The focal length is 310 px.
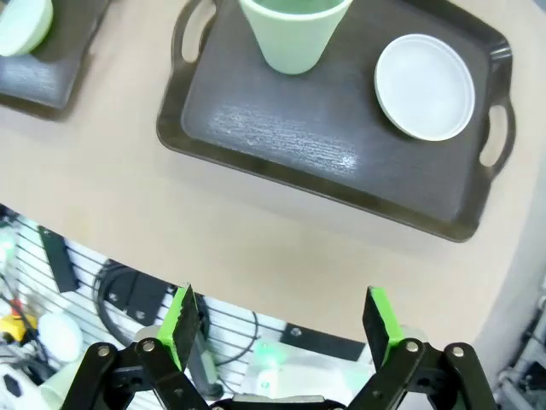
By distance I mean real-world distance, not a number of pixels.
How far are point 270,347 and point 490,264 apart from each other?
393 millimetres

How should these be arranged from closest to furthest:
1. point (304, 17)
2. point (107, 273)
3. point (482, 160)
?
1. point (304, 17)
2. point (482, 160)
3. point (107, 273)

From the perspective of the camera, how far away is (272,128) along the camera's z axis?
0.34 metres

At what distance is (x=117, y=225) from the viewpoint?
36.4 cm

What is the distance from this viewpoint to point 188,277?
369 mm

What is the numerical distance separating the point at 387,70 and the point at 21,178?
0.52 metres

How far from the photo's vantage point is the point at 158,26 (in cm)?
32.3

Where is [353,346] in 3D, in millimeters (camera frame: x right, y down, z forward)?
(144, 245, 516)

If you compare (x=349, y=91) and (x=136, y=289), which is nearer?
(x=349, y=91)

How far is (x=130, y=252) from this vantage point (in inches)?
14.49

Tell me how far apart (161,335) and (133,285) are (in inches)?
18.65

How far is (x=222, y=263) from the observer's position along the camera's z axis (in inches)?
14.35

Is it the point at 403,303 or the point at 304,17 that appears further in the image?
the point at 403,303

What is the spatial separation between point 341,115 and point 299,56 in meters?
0.10

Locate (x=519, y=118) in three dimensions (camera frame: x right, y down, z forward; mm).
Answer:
(342, -129, 320)

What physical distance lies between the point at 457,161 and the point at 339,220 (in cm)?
16.7

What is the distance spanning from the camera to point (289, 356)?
526 mm

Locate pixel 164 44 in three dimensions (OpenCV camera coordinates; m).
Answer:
(-0.134, -0.203, 0.327)

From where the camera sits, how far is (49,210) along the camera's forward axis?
366 mm

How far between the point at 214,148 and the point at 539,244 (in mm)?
1748

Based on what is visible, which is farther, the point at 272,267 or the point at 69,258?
the point at 69,258

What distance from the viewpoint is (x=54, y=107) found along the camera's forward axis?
0.34 metres

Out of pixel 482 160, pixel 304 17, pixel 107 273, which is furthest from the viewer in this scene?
pixel 107 273
